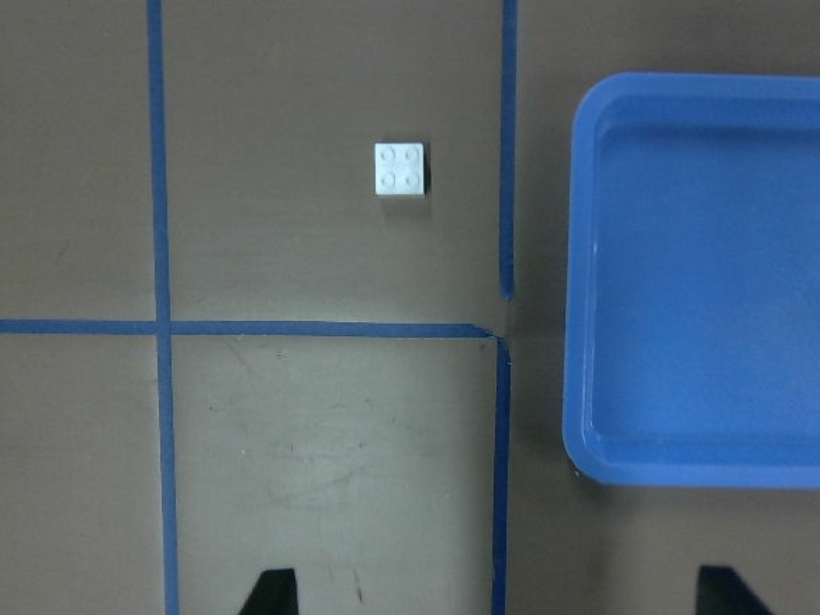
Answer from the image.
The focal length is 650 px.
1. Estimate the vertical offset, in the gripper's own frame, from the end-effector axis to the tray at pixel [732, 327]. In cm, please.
Go 3.3 centimetres up.
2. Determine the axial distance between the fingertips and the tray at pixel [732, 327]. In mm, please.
About 307 millimetres, forward only.
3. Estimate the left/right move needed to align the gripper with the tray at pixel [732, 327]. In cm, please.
I'd say 18.4 centimetres right.
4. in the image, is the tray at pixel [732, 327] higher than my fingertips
Yes.
